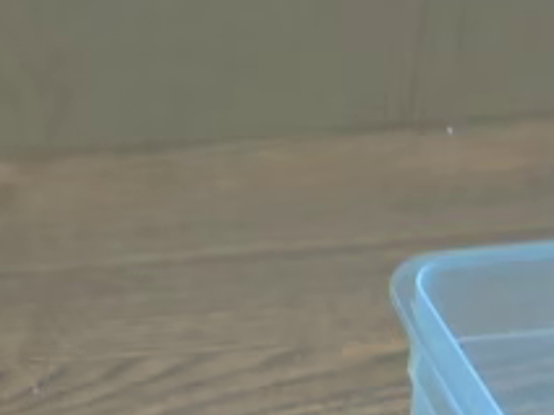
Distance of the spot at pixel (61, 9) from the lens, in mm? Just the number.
555

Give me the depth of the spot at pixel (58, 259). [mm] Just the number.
473

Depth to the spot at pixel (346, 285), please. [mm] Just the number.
457

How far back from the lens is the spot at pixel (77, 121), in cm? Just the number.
59.3

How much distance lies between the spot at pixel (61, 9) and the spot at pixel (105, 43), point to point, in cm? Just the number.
3.7

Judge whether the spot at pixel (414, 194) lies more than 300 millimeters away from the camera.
yep

